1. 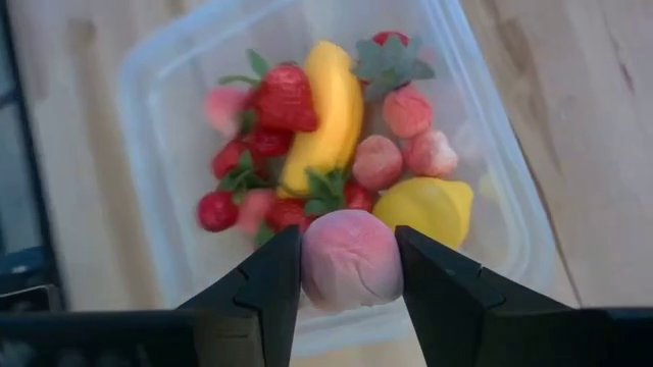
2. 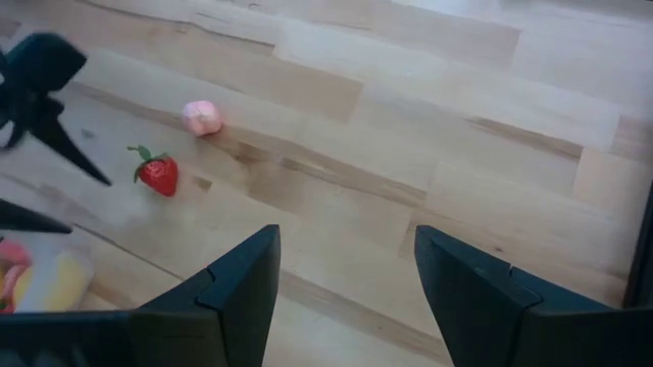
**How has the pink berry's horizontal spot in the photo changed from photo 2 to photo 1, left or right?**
Right.

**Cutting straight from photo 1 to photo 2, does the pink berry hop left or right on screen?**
Left.

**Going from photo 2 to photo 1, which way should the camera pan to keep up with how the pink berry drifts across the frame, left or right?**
Right.

